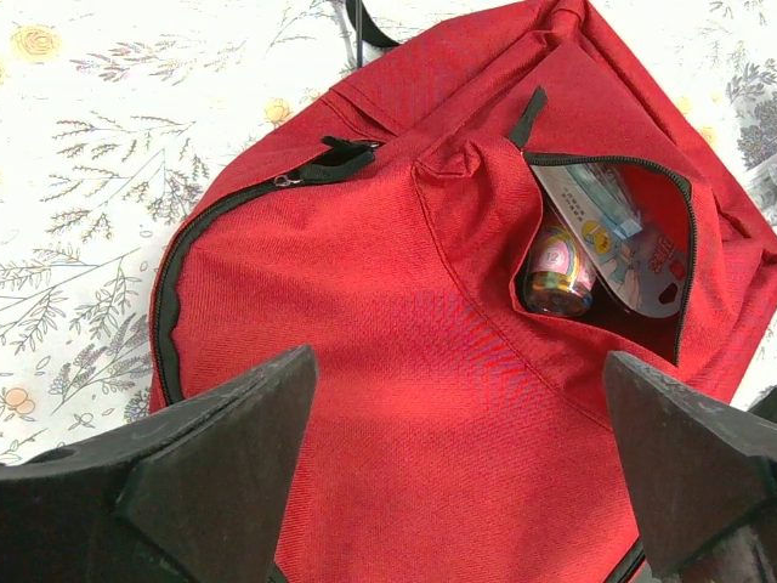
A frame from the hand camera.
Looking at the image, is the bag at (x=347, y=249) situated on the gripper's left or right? left
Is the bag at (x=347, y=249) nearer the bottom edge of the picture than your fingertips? no
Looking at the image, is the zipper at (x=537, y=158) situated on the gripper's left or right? right
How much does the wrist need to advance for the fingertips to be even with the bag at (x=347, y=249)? 11.0 cm
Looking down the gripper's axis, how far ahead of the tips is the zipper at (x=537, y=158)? 15.3 cm
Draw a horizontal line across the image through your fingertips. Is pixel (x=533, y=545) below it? yes
